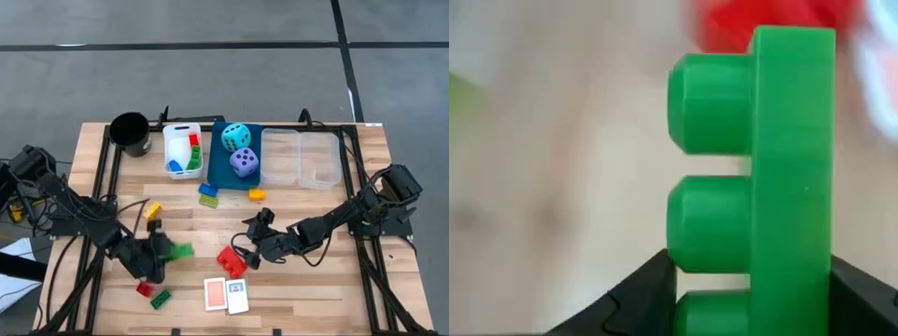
What translation, sideways and vertical only, points the jaws at the green brick at x=764, y=199?
Answer: 0.2 cm right; 2.8 cm up
depth of the green brick at x=764, y=199
Answer: 8.3 cm
